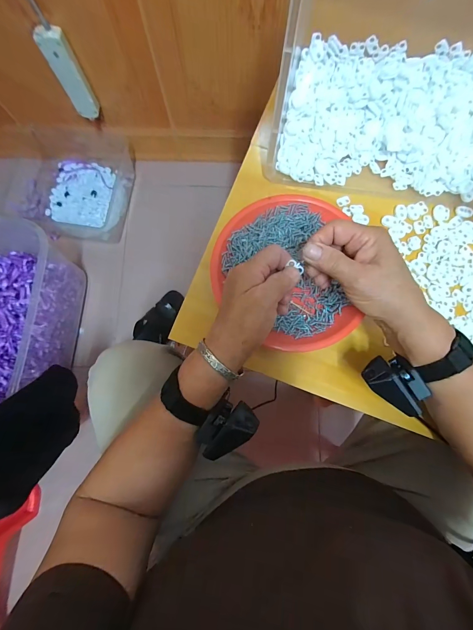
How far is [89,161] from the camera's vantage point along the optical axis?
37.77 inches

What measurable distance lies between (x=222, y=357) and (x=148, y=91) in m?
0.795

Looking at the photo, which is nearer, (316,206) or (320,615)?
(320,615)

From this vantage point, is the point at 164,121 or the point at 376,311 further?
the point at 164,121

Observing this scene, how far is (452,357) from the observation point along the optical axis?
10.21 inches

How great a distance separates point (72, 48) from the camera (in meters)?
0.632

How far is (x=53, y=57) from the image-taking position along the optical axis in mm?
625

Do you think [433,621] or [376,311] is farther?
[376,311]

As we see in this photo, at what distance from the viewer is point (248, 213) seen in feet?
1.204

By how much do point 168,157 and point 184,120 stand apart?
219 millimetres

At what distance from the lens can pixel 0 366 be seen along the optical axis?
0.730 meters

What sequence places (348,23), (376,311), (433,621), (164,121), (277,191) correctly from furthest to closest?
(164,121) > (348,23) > (277,191) > (376,311) > (433,621)

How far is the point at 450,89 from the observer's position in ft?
1.185

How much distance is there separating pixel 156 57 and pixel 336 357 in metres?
0.763

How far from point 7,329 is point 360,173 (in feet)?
2.767

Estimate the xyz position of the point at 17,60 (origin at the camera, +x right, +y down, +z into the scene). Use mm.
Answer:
(-524, -608, 695)

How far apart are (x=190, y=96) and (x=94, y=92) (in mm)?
243

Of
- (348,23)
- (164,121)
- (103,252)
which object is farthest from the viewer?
(103,252)

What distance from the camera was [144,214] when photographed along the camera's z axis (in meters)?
0.979

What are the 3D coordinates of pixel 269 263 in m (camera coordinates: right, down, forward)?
(0.032, -0.049, 0.274)

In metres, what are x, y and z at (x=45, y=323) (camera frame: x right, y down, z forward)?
(-0.492, 0.023, 0.746)

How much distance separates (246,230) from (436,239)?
253mm

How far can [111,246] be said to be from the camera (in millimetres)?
924
